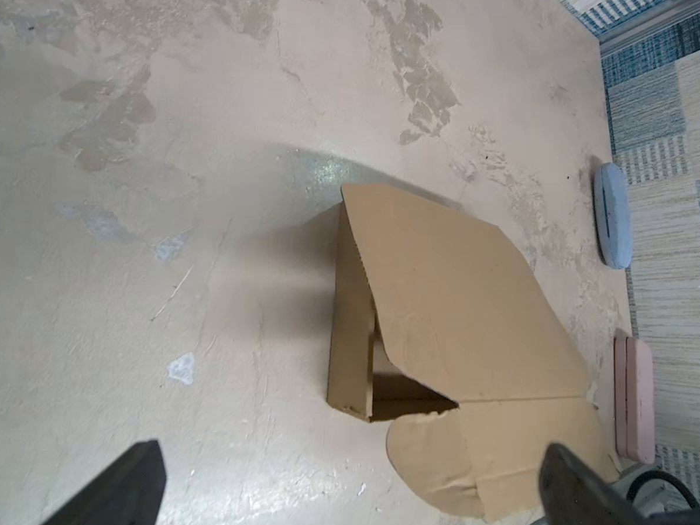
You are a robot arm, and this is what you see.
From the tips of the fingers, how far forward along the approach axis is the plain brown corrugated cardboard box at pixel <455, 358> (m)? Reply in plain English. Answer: In the pointing direction, the distance still to close between the jaws and the plain brown corrugated cardboard box at pixel <455, 358> is 0.112 metres.
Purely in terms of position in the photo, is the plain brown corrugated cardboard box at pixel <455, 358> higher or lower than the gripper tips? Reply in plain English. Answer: In the photo, the plain brown corrugated cardboard box at pixel <455, 358> appears higher than the gripper tips.
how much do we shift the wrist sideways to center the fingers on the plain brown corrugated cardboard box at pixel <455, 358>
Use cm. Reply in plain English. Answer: Lining my fingers up with the plain brown corrugated cardboard box at pixel <455, 358> takes a sideways move of 6.4 centimetres to the right.
